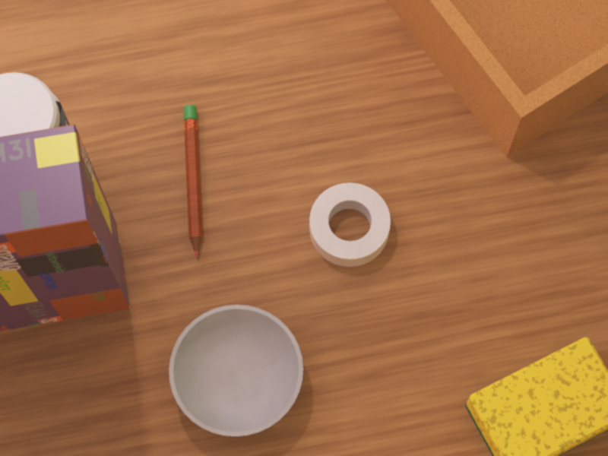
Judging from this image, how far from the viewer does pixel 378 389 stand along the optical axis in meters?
0.948

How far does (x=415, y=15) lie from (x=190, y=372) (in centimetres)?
32.0

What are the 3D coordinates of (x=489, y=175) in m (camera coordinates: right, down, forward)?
(0.141, -0.040, 1.002)

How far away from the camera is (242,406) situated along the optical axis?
0.941 m

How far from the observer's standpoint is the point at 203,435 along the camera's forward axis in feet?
3.078

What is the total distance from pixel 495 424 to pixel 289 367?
0.492ft

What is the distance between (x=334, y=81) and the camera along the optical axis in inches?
40.44

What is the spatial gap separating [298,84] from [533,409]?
30.9 centimetres

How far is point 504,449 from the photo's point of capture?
90.3 cm

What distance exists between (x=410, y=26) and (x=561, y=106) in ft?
0.459

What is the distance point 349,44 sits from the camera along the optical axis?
1038mm

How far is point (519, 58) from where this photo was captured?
1030 millimetres

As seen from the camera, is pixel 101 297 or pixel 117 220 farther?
pixel 117 220

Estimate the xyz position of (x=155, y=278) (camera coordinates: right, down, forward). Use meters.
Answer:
(-0.110, 0.037, 0.976)

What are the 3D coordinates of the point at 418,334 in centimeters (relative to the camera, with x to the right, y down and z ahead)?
(8.3, 7.7, 96.2)

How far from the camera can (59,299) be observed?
91.6 cm

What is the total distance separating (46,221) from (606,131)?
45.4 cm

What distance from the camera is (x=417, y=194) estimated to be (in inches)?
39.24

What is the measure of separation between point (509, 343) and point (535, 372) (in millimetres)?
43
